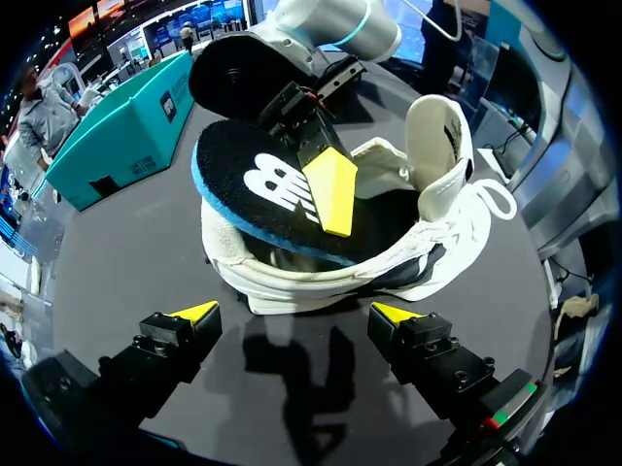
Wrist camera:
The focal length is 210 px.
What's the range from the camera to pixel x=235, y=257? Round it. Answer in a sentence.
Measured from the camera, pixel x=235, y=257 is 10cm away.

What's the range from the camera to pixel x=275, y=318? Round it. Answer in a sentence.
Measured from the camera, pixel x=275, y=318 is 18cm away.

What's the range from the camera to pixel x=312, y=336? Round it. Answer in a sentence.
Measured from the camera, pixel x=312, y=336 is 17cm away.

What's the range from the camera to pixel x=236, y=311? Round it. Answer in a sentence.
Measured from the camera, pixel x=236, y=311 is 18cm away.

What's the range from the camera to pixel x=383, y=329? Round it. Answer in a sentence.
Measured from the camera, pixel x=383, y=329 is 9cm away.

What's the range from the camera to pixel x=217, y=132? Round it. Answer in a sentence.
Measured from the camera, pixel x=217, y=132 is 7cm away.

